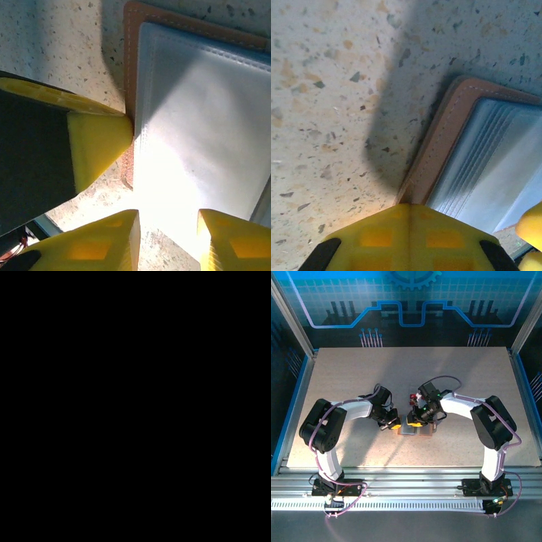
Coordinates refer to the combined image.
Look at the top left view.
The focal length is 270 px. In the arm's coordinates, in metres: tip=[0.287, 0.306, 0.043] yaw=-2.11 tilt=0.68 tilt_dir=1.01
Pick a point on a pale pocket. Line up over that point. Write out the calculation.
Pale pocket: pixel (218, 141)
Spot straight below the gripper: (204, 187)
Offset right in the picture: about 0.004 m
Offset up in the picture: about 0.024 m
Picture right, in the arm's axes = (cos(yaw), sin(yaw)) = (cos(-2.11), sin(-2.11)) = (-0.513, -0.858)
Picture up, in the arm's axes = (-sin(yaw), cos(yaw)) = (0.858, -0.513)
Move = offset right * picture right + offset up * picture up = 0.004 * (-0.513, -0.858) + 0.024 * (0.858, -0.513) = (0.019, -0.016) m
Goal = tip + move = (0.287, 0.306) + (0.019, -0.016) = (0.306, 0.290) m
Length of the move = sqrt(0.019^2 + (-0.016)^2) = 0.025 m
Already lined up (within 0.02 m)? 0.025 >= 0.02, so no
